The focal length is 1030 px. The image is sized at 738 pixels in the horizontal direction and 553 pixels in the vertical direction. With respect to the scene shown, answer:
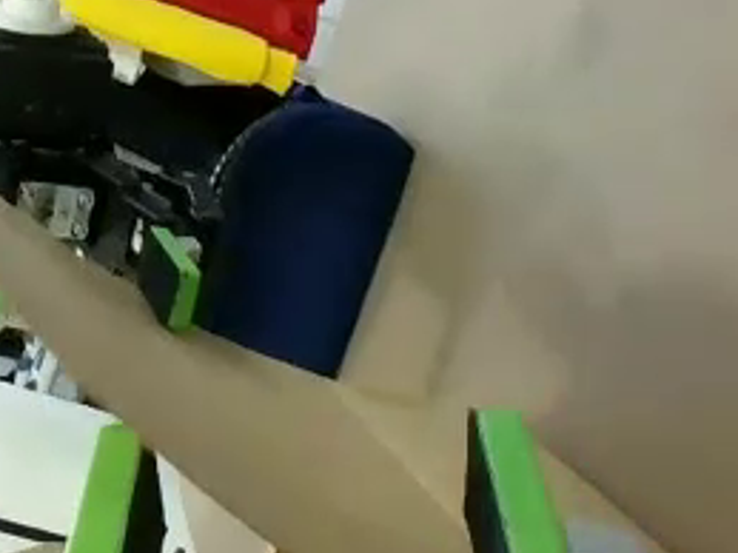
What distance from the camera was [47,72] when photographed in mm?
386

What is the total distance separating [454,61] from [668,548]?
352mm

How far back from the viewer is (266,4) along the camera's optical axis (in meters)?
1.75

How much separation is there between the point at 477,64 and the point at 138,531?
1.554 ft

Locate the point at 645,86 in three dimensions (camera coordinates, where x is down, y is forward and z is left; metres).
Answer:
(-0.077, 0.417, -0.116)

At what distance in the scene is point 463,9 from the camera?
0.60 metres

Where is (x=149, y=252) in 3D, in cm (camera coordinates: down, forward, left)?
(-0.8, 38.0, 8.2)

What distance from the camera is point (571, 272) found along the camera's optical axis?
17.12 inches

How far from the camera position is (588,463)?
38.7 cm

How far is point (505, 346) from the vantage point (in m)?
0.47

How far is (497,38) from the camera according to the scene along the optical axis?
1.820 feet

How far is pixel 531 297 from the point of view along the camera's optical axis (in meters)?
0.46

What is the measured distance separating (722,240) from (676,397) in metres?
0.06

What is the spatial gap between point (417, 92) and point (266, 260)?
0.464 ft

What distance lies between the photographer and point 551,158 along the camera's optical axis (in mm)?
474

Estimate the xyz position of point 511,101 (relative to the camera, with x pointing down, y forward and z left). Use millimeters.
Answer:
(-89, 522, -74)
